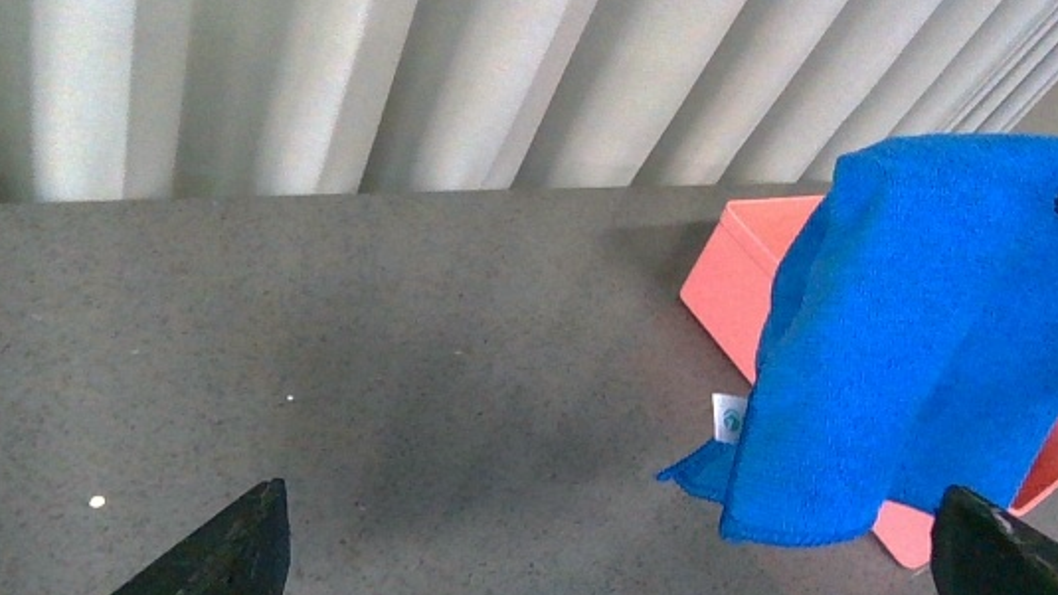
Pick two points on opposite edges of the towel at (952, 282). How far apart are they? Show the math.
True span ≈ 19.4 cm
Opposite edges: (804, 545), (1034, 139)
Span in the image = √((1034 - 804)² + (545 - 139)²) = 467 px
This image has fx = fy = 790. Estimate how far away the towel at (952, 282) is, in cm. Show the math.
Depth = focal length · true span / span in the image = 790 · 19.4 / 467 = 32.8 cm
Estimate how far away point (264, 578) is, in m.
0.092
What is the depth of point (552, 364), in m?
0.618
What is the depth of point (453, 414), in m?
0.541
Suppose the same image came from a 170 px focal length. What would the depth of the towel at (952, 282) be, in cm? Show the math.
Depth = focal length · true span / span in the image = 170 · 19.4 / 467 = 7.1 cm
